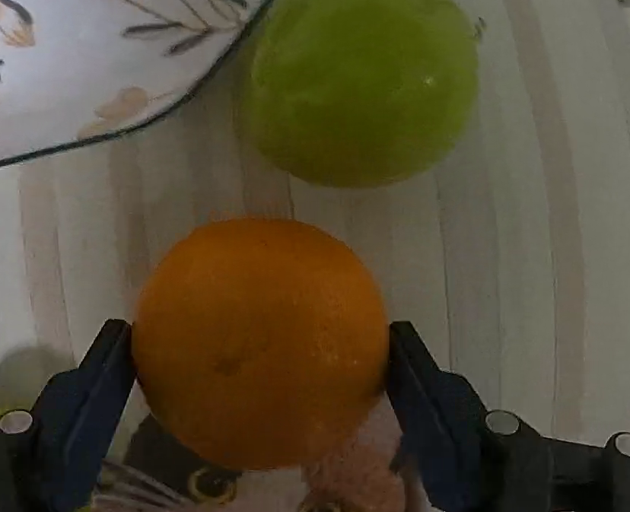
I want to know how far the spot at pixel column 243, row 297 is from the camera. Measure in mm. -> roughly 97 mm
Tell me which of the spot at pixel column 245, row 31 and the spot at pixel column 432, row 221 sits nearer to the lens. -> the spot at pixel column 245, row 31
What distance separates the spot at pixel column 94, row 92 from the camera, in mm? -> roughly 125 mm
